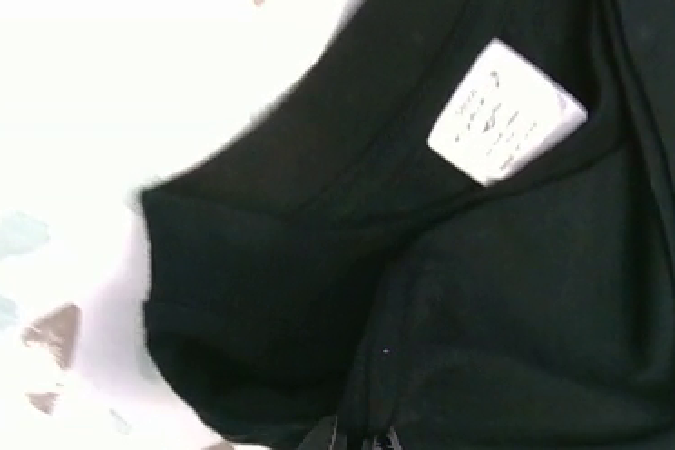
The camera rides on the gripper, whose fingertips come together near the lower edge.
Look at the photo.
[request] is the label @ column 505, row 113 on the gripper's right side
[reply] Yes
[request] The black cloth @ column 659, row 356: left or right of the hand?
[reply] Compared with the jaws, the black cloth @ column 659, row 356 is off to the right.
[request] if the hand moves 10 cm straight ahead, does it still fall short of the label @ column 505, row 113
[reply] No
